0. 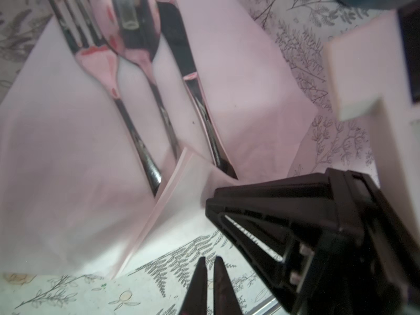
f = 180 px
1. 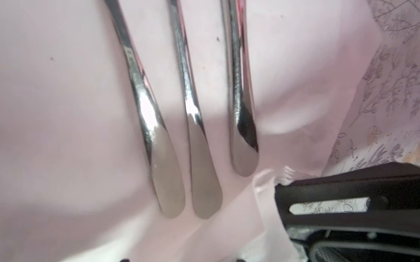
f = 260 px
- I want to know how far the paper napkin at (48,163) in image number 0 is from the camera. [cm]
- around 10.3cm
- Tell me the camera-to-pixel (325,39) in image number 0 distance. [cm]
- around 17.4cm
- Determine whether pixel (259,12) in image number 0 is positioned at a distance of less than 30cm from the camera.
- yes
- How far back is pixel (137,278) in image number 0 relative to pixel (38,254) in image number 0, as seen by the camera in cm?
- around 2.5cm
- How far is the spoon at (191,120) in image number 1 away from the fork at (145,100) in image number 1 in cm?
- around 2.4cm
